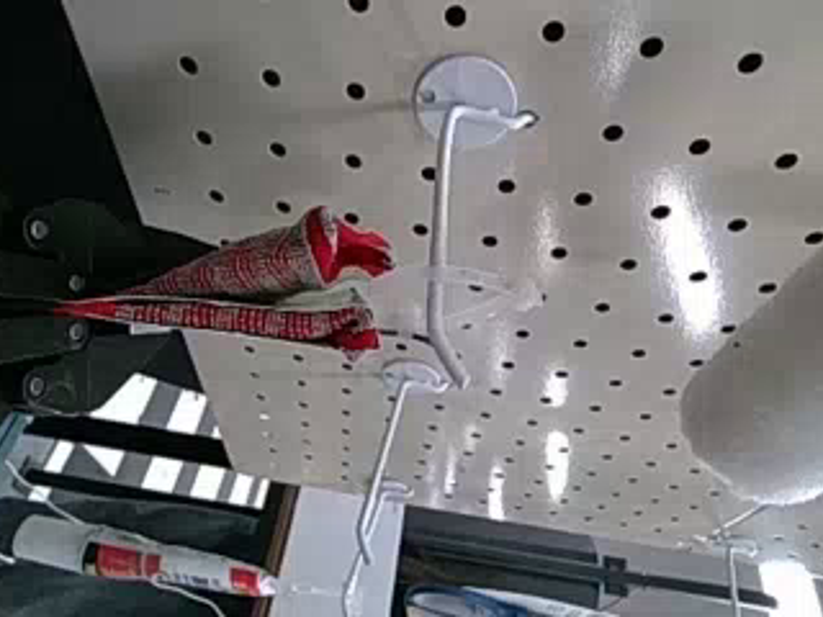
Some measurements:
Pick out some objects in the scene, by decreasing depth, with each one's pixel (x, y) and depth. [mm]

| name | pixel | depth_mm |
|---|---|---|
| white metal hook | [723, 538] | 449 |
| white red tube | [104, 551] | 403 |

